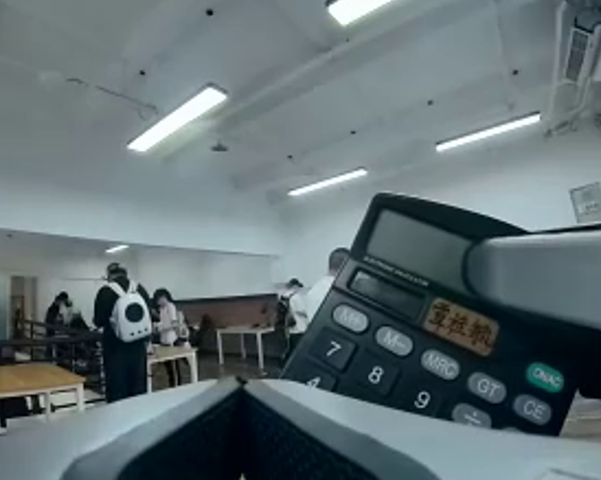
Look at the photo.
Compare the spot at pixel (51,226) with the spot at pixel (358,152): which one is closer to the camera? Answer in a sentence.
=> Of the spot at pixel (51,226) and the spot at pixel (358,152), nearest the camera position is the spot at pixel (51,226).
Checking: how far is the spot at pixel (209,290) from the spot at pixel (248,167), in feet? Answer in a sentence.
=> Taking depth into account, the spot at pixel (209,290) and the spot at pixel (248,167) are 10.4 ft apart.
Please tell me the depth of the spot at pixel (141,123) as seen from the camera. Use feet. Answer in a sentence.
=> The spot at pixel (141,123) is at a depth of 11.7 ft.
Can you tell how far the spot at pixel (273,152) is from the camera, in feet? Answer in a sentence.
=> The spot at pixel (273,152) is at a depth of 15.3 ft.
